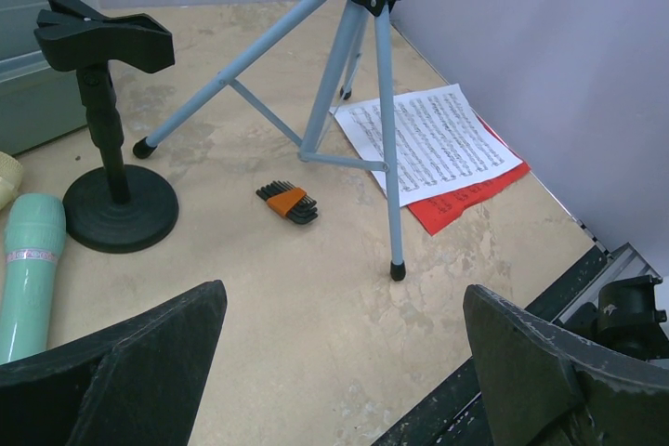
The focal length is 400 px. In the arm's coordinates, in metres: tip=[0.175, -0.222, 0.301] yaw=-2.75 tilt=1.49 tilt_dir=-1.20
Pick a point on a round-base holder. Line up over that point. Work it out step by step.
Round-base holder: pixel (116, 228)
Going straight down, the gripper lands at: (250, 429)
Offset right in the picture ≈ -0.169 m
Offset up in the picture ≈ 0.173 m
Picture right, in the arm's axes = (cos(yaw), sin(yaw)) = (cos(-2.75), sin(-2.75)) = (-0.924, -0.382)
Picture up, in the arm's axes = (-sin(yaw), cos(yaw)) = (0.382, -0.924)
Move = offset right · picture right + offset up · picture up = -0.169 · (-0.924, -0.382) + 0.173 · (0.382, -0.924) = (0.222, -0.095) m
Target = tip + move = (0.175, -0.222) + (0.222, -0.095) = (0.397, -0.317) m
Distance to move = √(0.222² + (-0.095)²) = 0.241 m
Lined up already (within 0.02 m)? 0.241 ≥ 0.02, so no
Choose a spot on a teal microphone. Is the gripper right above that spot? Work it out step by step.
Teal microphone: pixel (34, 234)
Going straight down, the gripper lands at: (250, 429)
Offset right in the picture ≈ -0.221 m
Offset up in the picture ≈ 0.137 m
Picture right, in the arm's axes = (cos(yaw), sin(yaw)) = (cos(-2.75), sin(-2.75)) = (-0.924, -0.382)
Picture up, in the arm's axes = (-sin(yaw), cos(yaw)) = (0.382, -0.924)
Move = offset right · picture right + offset up · picture up = -0.221 · (-0.924, -0.382) + 0.137 · (0.382, -0.924) = (0.257, -0.042) m
Target = tip + move = (0.175, -0.222) + (0.257, -0.042) = (0.432, -0.264) m
Distance to move = √(0.257² + (-0.042)²) = 0.260 m
Lined up (within 0.02 m)? 0.260 ≥ 0.02, so no
